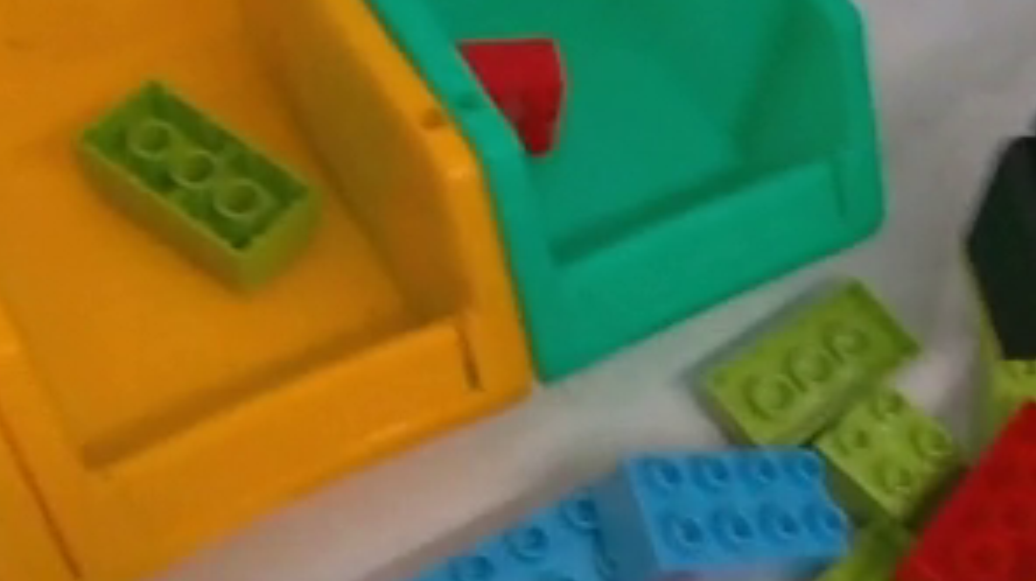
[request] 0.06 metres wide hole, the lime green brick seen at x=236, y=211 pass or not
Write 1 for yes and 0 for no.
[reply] 1
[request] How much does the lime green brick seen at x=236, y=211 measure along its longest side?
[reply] 0.068 metres
